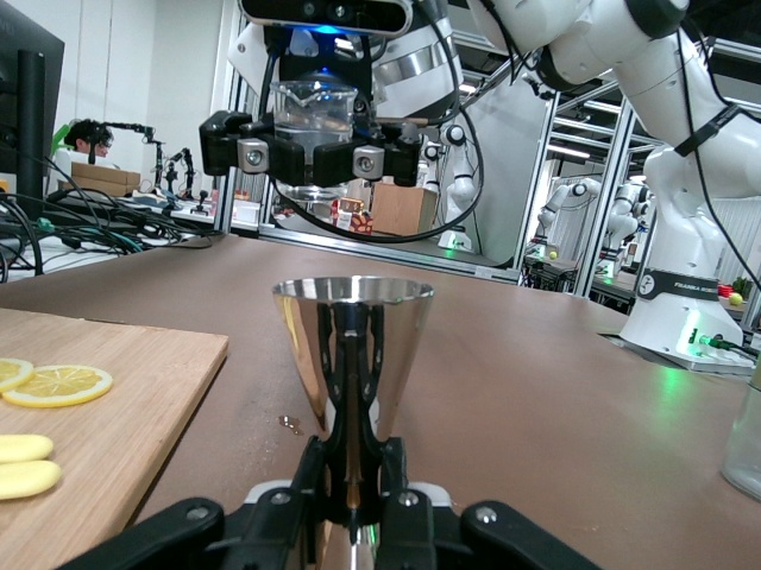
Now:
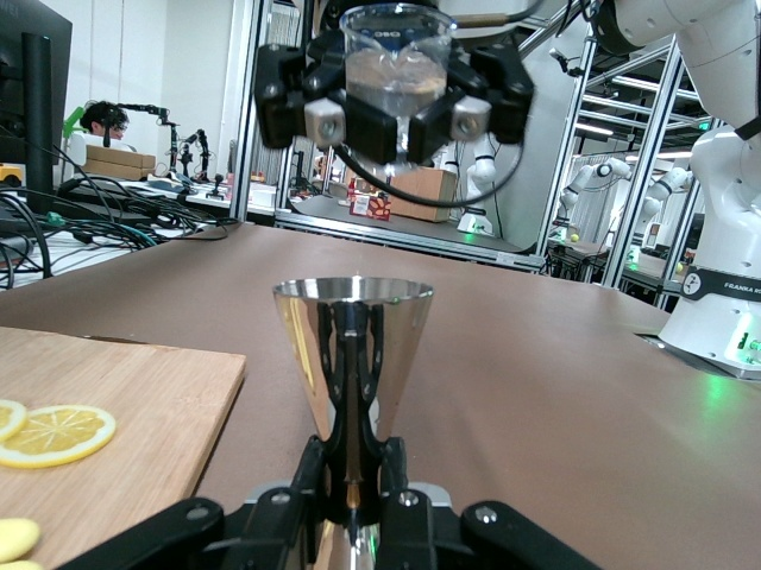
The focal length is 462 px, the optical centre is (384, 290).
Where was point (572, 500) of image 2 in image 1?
[519, 452]
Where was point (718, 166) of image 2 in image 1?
[666, 177]
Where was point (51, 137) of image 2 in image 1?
[42, 148]
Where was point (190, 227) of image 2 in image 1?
[176, 237]
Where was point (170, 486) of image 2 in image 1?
[161, 423]
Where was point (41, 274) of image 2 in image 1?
[33, 272]
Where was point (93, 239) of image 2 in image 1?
[81, 244]
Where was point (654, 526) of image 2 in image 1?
[589, 472]
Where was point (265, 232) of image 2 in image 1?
[249, 243]
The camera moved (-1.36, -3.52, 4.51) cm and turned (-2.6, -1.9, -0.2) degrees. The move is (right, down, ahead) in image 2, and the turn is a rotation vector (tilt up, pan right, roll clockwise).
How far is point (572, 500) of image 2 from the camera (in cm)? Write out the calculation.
In image 1: (519, 452)
Lens distortion: small
Corrected for the turn = (519, 452) rotated by (2.6, 1.9, 0.2) degrees = (533, 431)
Shift in y = 431 − 500 = -69 px
Pixels from centre = 431 − 290 = 141 px
Depth = (focal length × move down − pixels from centre × move ahead) / shift = (462 × (-3.52) − 141 × 4.51) / (-69) = (-1626.24 − 635.91) / (-69) = -2262.15 / (-69) = 32.8 cm
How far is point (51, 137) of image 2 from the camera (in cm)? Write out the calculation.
In image 1: (42, 148)
Lens distortion: small
Corrected for the turn = (42, 148) rotated by (2.6, 1.9, 0.2) degrees = (61, 127)
Shift in x = 61 − 51 = 10 px
Pixels from centre = 61 − 384 = -323 px
Depth = (focal length × move right − pixels from centre × move ahead) / shift = (462 × (-1.36) − (-323) × 4.51) / 10 = (-628.32 − (-1456.73)) / 10 = 828.41 / 10 = 82.8 cm
